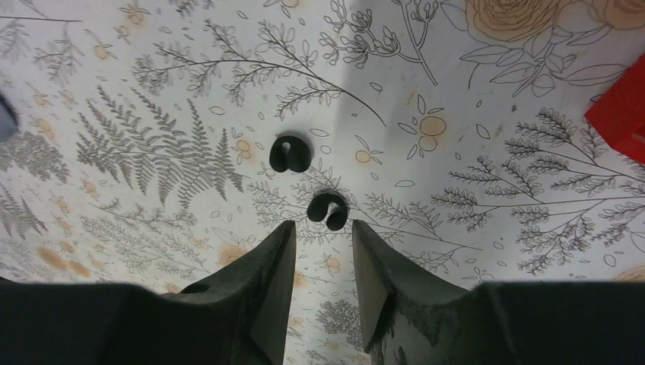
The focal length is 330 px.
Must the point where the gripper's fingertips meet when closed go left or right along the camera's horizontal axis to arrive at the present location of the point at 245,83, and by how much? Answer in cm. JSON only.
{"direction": "left", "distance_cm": 4.5}

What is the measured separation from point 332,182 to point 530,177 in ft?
0.356

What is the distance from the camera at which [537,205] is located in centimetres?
17.5

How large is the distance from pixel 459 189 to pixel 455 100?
0.052 meters

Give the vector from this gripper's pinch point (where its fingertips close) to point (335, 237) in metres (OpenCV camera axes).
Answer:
(0.008, 0.018, 0.085)

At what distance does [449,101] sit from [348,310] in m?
0.194

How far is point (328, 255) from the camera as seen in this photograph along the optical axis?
0.813 feet

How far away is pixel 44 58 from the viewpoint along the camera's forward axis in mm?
221

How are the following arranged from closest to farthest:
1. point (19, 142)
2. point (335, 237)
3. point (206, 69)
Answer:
point (206, 69) → point (335, 237) → point (19, 142)

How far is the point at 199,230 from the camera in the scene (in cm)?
27.8

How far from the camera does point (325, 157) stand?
0.651ft

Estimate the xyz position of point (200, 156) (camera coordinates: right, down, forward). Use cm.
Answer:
(-8.7, -2.1, 22.9)

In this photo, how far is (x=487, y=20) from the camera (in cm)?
13.6

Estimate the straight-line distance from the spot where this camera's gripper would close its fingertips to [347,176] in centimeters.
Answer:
5.9

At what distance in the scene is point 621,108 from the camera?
0.405ft

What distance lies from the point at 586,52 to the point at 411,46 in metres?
0.069

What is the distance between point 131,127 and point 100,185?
0.088 metres

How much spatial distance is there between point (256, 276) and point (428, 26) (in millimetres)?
128

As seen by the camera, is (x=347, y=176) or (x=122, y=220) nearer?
(x=347, y=176)

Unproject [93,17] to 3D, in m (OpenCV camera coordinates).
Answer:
(-0.136, -0.099, 0.191)

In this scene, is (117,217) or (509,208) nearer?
(509,208)

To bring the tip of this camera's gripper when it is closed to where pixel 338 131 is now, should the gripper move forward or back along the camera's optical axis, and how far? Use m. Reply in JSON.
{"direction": "forward", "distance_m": 0.037}

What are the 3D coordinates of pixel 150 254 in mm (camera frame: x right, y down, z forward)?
(-175, 68, 326)

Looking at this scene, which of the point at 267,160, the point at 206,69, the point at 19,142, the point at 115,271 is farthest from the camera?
the point at 115,271

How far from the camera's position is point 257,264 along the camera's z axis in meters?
0.092

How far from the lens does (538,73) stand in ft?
0.463

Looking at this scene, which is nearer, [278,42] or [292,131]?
[278,42]
